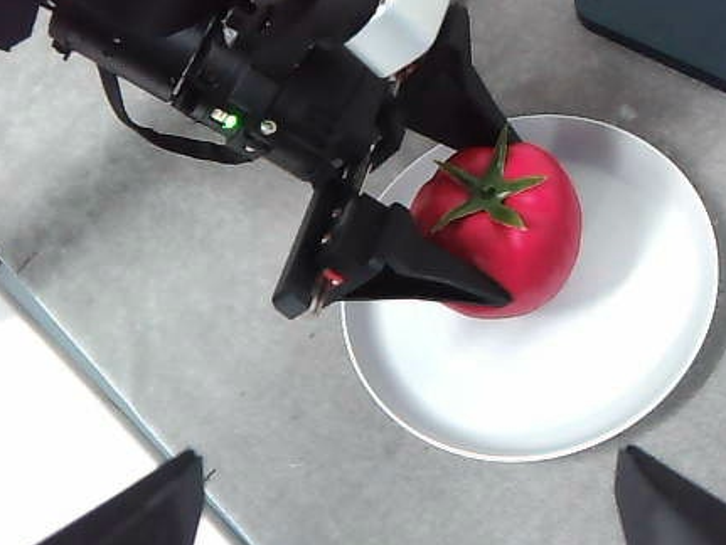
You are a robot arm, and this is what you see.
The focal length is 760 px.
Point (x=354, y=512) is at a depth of 368 millimetres.
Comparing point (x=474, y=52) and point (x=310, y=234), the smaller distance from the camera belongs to point (x=310, y=234).
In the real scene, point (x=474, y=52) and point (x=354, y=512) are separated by 274 millimetres, point to point.
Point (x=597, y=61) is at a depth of 421 millimetres.
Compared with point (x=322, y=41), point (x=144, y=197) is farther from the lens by 275 millimetres.
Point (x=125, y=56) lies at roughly 264 millimetres from the camera.
